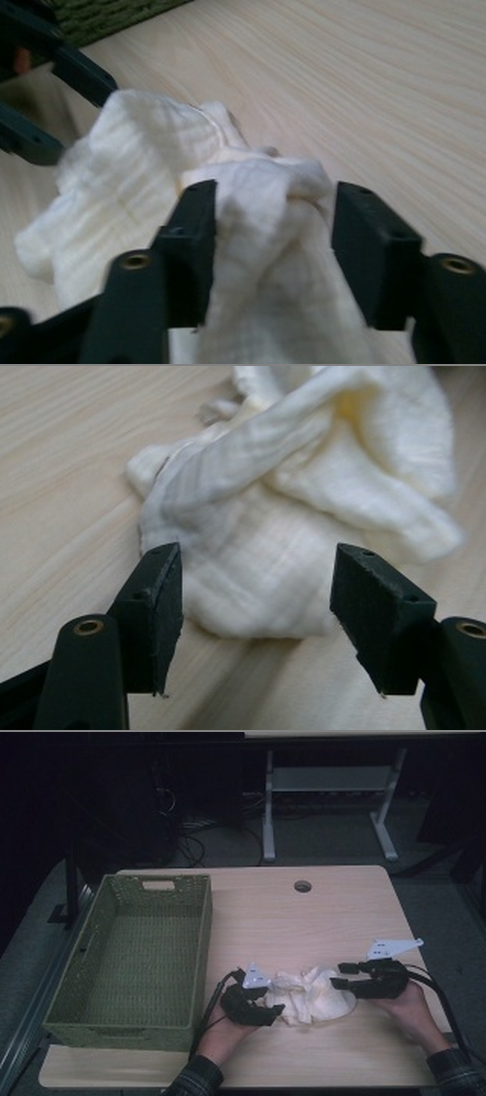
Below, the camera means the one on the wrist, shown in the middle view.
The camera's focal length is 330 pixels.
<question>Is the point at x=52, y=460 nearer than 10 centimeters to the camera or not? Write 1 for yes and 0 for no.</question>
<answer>0</answer>
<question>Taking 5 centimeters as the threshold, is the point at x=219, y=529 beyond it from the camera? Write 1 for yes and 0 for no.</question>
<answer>1</answer>
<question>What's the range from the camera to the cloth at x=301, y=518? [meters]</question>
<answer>0.107 meters</answer>
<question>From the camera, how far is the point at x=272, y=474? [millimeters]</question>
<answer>102 millimeters</answer>
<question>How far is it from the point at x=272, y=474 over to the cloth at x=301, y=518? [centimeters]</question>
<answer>1.7 centimeters</answer>
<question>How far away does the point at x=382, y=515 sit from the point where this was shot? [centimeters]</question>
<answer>10.4 centimeters</answer>
